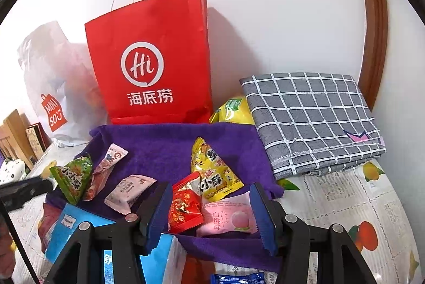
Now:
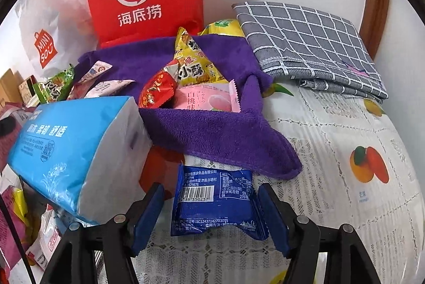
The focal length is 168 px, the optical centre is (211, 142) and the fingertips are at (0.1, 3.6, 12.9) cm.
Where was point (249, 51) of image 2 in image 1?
[261, 149]
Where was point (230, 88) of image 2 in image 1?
[246, 200]
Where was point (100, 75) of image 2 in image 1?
[117, 162]
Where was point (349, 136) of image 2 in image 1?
[345, 218]
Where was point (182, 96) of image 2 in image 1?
[208, 215]
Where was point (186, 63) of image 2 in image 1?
[206, 175]
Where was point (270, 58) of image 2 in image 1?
[280, 157]
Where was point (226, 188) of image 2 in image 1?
out of view
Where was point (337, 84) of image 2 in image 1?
[339, 164]
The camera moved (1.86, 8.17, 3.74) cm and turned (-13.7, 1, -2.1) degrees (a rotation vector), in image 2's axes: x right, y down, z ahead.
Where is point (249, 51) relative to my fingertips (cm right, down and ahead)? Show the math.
Same point in image 1: (261, 149)
Lens distortion: too large to triangulate
Estimated depth ≈ 20.6 cm
Right of the camera ≈ 5.3 cm
Down from the camera ≈ -12.7 cm
From the fingertips = (right, down, depth) - fingertips = (5.3, -12.7, 20.6) - (0.1, 3.6, 12.9) = (5.2, -16.3, 7.7) cm
Between the fingers? no
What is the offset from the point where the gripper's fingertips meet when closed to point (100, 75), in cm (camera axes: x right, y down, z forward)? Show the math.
Same point in image 1: (117, 162)
Lens distortion: too large to triangulate
Estimated depth ≈ 23.0 cm
Right of the camera ≈ -19.5 cm
Down from the camera ≈ -11.7 cm
From the fingertips = (right, down, depth) - fingertips = (-19.5, -11.7, 23.0) - (0.1, 3.6, 12.9) = (-19.6, -15.3, 10.1) cm
Between the fingers? no
